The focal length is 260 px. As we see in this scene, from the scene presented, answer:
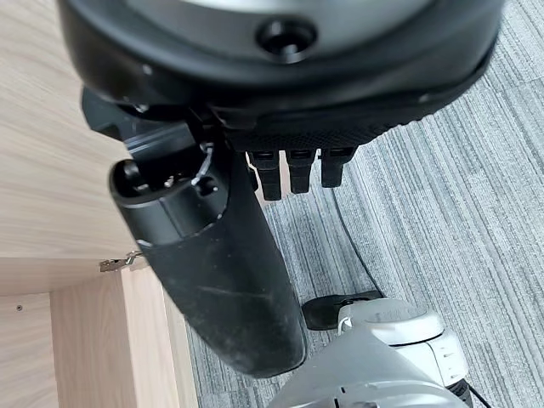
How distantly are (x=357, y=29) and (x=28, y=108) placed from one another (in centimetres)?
18.7

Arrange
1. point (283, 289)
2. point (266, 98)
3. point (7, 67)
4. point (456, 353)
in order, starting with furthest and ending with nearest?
point (456, 353), point (7, 67), point (283, 289), point (266, 98)

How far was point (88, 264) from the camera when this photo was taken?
1.309 feet

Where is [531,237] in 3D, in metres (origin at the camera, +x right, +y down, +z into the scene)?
(0.485, 0.046, 0.469)

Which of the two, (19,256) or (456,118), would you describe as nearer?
(19,256)

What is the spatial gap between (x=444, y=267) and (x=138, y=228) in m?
0.586

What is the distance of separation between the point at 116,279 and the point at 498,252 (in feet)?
2.426

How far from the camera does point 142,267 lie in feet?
1.571

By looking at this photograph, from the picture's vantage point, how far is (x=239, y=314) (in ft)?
0.231

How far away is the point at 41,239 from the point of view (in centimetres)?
26.6

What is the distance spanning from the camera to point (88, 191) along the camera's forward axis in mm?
230

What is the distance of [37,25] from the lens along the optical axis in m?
0.111

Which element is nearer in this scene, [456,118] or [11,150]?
[11,150]

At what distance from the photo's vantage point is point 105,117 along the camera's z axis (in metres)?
0.053

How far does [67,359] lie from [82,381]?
60 mm

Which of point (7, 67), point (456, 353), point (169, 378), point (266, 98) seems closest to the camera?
point (266, 98)

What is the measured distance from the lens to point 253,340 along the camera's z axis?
0.077 meters

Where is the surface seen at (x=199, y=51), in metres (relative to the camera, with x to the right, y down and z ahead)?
(-0.011, -0.024, 0.039)

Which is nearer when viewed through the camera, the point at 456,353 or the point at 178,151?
the point at 178,151

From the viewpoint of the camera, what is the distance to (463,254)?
49.4 cm

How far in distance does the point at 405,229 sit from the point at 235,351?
1.745ft

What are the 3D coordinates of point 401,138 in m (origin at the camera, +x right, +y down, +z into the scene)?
(0.283, -0.161, 0.555)

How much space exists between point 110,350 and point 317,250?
0.446 meters
